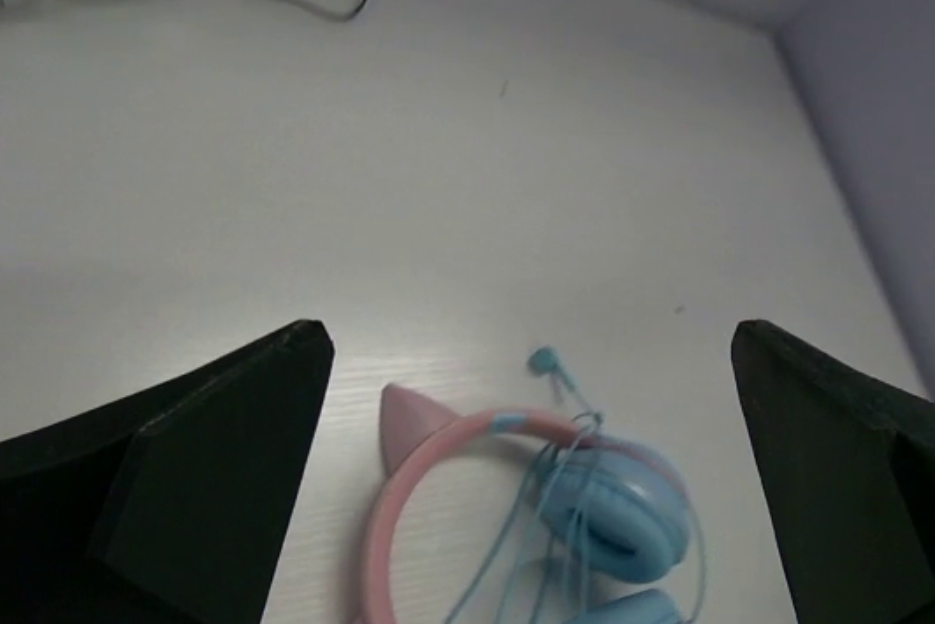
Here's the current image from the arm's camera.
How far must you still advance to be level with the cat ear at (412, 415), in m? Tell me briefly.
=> About 0.099 metres.
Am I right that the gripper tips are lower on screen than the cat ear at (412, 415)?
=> No.
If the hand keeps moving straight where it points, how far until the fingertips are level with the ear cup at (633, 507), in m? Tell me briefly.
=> Something like 0.049 metres.
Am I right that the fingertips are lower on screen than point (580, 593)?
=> No.
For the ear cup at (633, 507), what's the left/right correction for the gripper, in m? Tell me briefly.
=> Just about 0.049 metres to the right.
